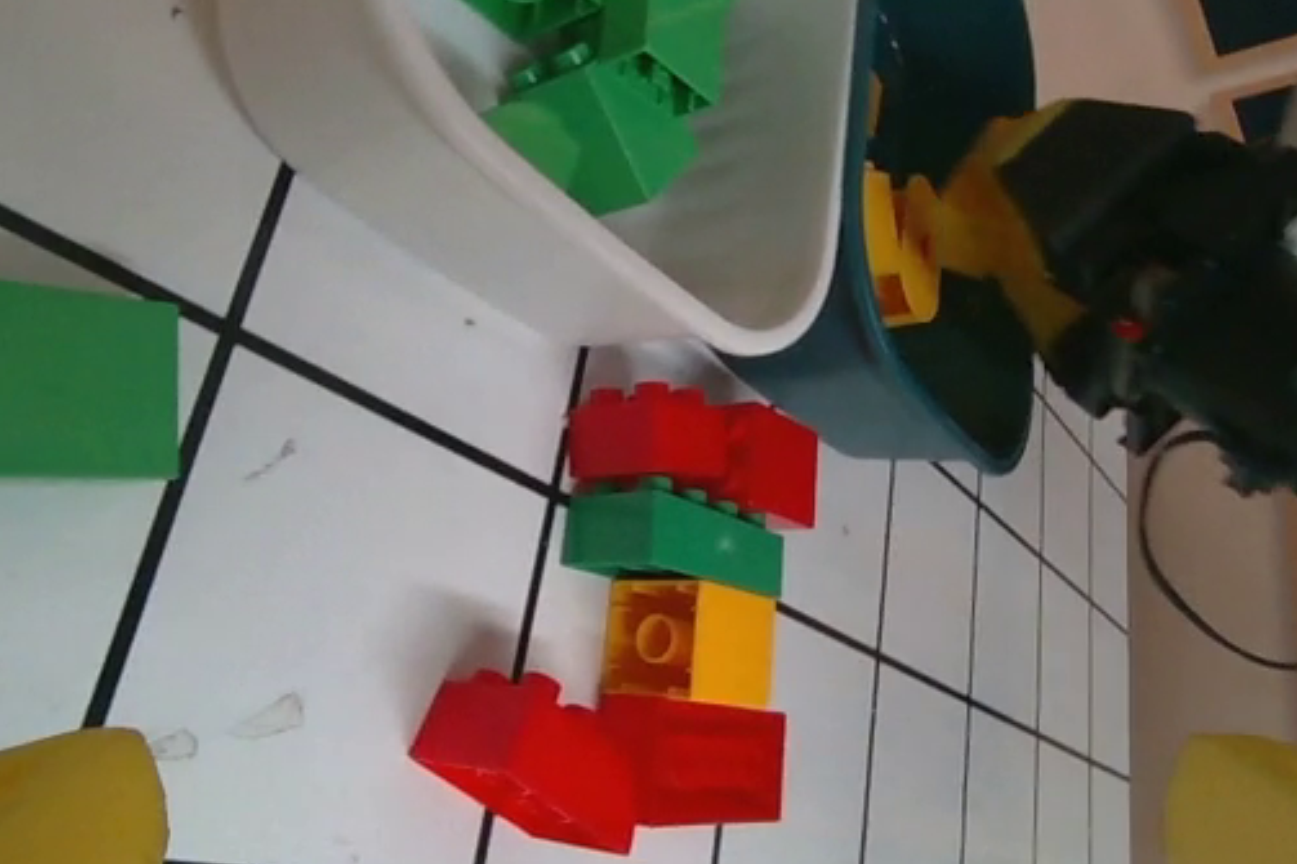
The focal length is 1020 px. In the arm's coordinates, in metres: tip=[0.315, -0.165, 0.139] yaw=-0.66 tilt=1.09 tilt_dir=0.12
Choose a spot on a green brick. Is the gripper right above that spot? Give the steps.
Green brick: pixel (37, 380)
Spot straight below the gripper: (35, 711)
Gap right in the picture ≈ -0.013 m
Gap up in the picture ≈ 0.052 m
Picture right, in the arm's axes = (cos(yaw), sin(yaw)) = (cos(-0.66), sin(-0.66)) = (0.790, -0.613)
Picture up, in the arm's axes = (-sin(yaw), cos(yaw)) = (0.613, 0.790)
Move = gap right · picture right + gap up · picture up = -0.013 · (0.790, -0.613) + 0.052 · (0.613, 0.790) = (0.022, 0.049) m
Goal = tip + move = (0.315, -0.165) + (0.022, 0.049) = (0.337, -0.116) m
Distance to move = √(0.022² + 0.049²) = 0.054 m
Lined up (within 0.02 m)? 0.054 ≥ 0.02, so no
